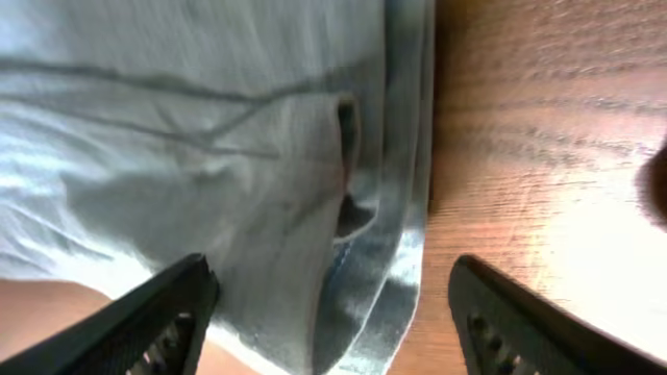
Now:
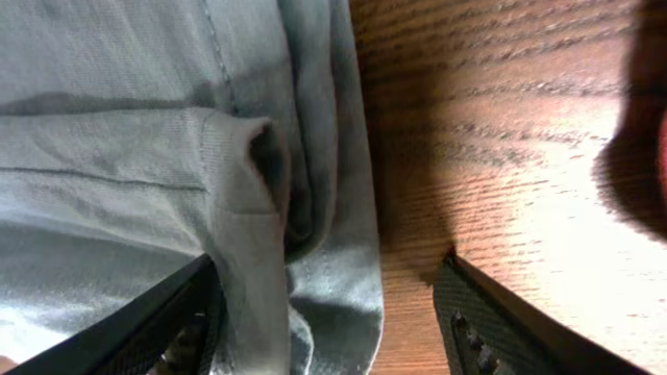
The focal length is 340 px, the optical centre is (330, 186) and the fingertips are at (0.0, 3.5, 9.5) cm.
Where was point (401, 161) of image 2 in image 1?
[466, 154]
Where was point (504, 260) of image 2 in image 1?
[545, 249]
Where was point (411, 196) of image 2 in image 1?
[469, 183]
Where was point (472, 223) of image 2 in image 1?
[521, 212]
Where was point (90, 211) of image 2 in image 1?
[184, 169]
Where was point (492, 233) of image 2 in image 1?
[538, 223]
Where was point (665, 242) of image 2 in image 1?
out of view
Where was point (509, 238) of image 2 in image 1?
[553, 228]
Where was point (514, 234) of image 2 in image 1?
[558, 226]
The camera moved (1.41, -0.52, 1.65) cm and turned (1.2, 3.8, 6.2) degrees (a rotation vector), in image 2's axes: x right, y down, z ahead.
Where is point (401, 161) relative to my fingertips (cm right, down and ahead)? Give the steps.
Match in image 1: (466, 154)
Lens distortion: small
Without the rotation = (466, 154) rotated by (-1.2, -3.8, -6.2) degrees = (437, 149)
Disparity in x = 437 - 401 = 36 px
Pixels from centre = 437 - 330 = 107 px
Depth = (focal length * move right - pixels from centre * move ahead) / disparity = (340 * 1.41 - 107 * 1.65) / 36 = (479.4 - 176.55) / 36 = 302.85 / 36 = 8.4 cm
Right of the camera = (x - centre x) * depth / focal length = (401 - 330) * 8.4 / 340 = 1.8 cm
Down from the camera = (y - centre y) * depth / focal length = (161 - 186) * 8.4 / 340 = -0.6 cm
Offset = (right, down, depth) - fingertips = (1.8, -0.6, 8.4) - (0.0, 3.5, 9.5) = (1.8, -4.1, -1.1) cm
Between the fingers? no
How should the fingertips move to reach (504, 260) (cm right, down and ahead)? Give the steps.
Match in image 1: (545, 249)
Lens distortion: small
Without the rotation = (545, 249) rotated by (-1.2, -3.8, -6.2) degrees = (521, 232)
Disparity in y = 232 - 260 = -28 px
Pixels from centre = 232 - 186 = 46 px
Depth = (focal length * move down - pixels from centre * move ahead) / disparity = (340 * (-0.52) - 46 * 1.65) / (-28) = (-176.8 - 75.9) / (-28) = -252.7 / (-28) = 9.0 cm
Right of the camera = (x - centre x) * depth / focal length = (504 - 330) * 9.0 / 340 = 4.6 cm
Down from the camera = (y - centre y) * depth / focal length = (260 - 186) * 9.0 / 340 = 2.0 cm
Offset = (right, down, depth) - fingertips = (4.6, 2.0, 9.0) - (0.0, 3.5, 9.5) = (4.6, -1.5, -0.5) cm
Between the fingers? maybe
